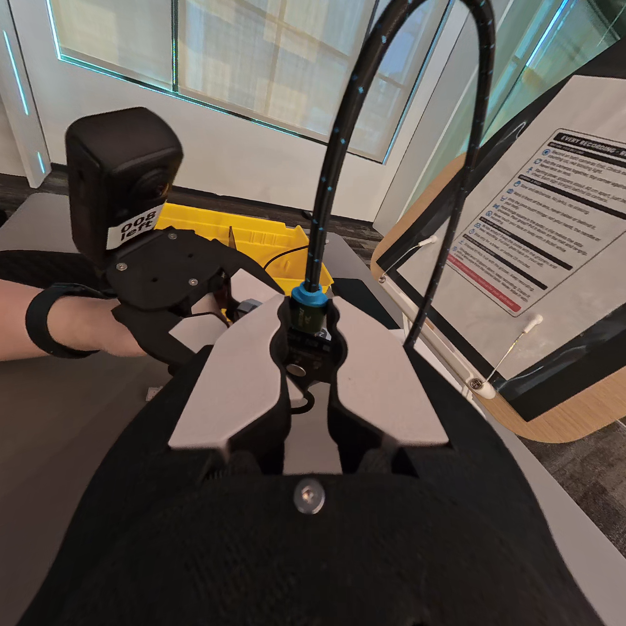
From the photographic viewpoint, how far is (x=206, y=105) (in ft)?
7.392

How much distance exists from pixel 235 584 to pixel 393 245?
0.440m

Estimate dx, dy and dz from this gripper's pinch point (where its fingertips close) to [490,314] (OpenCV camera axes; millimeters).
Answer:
(206, 9, 157)

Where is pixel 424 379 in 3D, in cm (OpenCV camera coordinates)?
(3.4, 2.0, 8.1)

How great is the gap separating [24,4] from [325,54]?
2064 mm

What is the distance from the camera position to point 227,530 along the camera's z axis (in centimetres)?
4.6

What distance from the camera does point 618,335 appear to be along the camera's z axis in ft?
0.751

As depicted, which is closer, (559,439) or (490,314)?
(559,439)

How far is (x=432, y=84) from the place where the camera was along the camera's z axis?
2.784 meters

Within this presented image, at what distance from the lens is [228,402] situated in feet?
0.240

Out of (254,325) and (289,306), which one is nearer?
(254,325)

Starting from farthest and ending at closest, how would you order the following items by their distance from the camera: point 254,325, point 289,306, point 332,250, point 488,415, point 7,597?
1. point 332,250
2. point 488,415
3. point 7,597
4. point 289,306
5. point 254,325

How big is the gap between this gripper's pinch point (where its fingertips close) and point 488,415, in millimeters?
468

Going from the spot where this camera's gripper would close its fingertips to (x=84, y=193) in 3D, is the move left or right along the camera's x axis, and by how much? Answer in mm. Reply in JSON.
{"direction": "left", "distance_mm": 106}

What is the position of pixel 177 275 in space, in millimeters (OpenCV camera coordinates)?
(-90, -25, 175)

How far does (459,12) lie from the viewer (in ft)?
8.057

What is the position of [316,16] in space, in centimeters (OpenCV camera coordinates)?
(2.6, -246.0, 217.6)

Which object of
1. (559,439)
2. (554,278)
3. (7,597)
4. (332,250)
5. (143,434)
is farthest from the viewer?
(332,250)

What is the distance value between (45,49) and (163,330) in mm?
2911

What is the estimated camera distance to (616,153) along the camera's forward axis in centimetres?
25.4

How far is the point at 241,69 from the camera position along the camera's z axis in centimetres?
221.4

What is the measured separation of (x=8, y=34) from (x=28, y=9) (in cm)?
22.4

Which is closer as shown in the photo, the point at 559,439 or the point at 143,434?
the point at 143,434

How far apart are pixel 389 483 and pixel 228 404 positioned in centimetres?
4.5

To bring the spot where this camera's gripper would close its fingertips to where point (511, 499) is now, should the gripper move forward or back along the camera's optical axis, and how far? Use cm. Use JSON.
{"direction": "back", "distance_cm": 9.2}

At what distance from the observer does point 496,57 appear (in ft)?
8.428

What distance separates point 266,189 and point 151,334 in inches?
120.19
